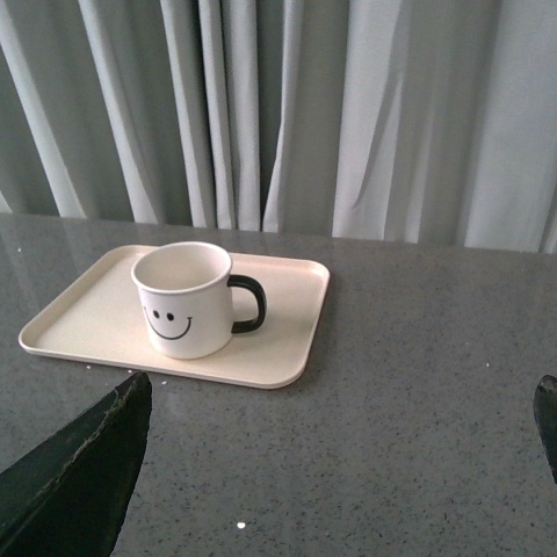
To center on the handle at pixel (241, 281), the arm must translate left.
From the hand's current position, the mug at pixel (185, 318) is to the left.
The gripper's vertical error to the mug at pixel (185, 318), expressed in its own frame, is 17 centimeters down.
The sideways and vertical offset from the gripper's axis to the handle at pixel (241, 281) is 7 centimeters left and 15 centimeters down.
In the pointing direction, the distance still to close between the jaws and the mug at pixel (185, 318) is 28 centimeters.
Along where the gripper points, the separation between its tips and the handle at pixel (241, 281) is 31 centimeters.
